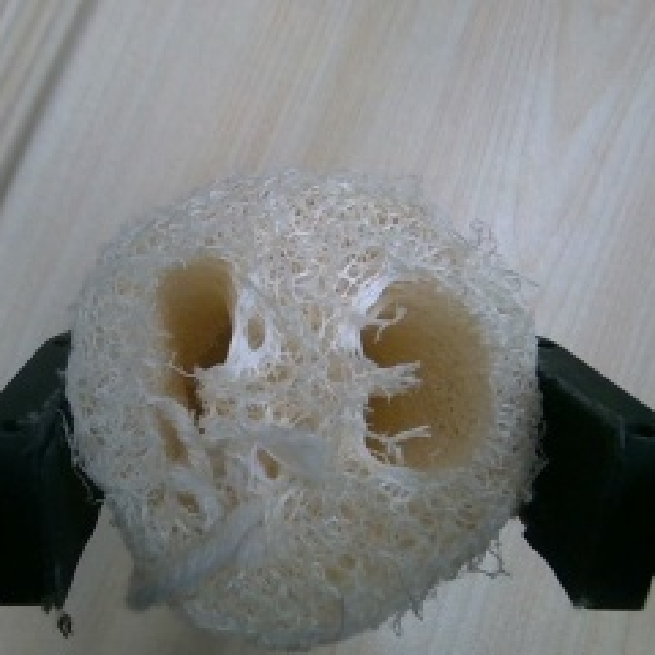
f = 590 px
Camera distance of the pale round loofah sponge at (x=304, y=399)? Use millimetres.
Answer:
74 millimetres
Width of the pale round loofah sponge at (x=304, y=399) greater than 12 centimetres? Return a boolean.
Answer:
false
